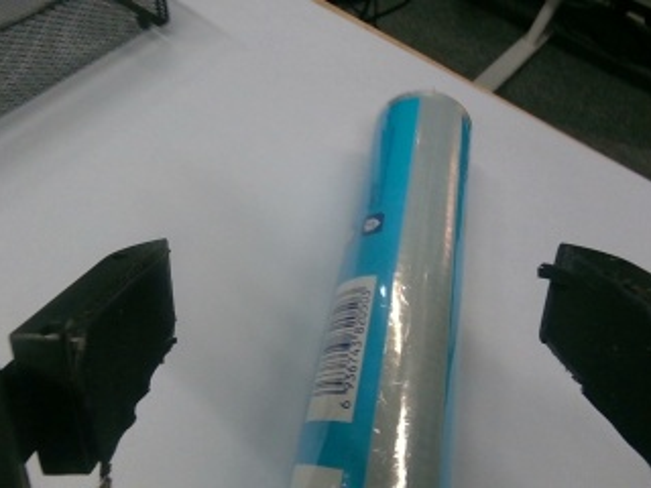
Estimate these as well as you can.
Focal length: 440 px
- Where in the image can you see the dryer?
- No dryer in view
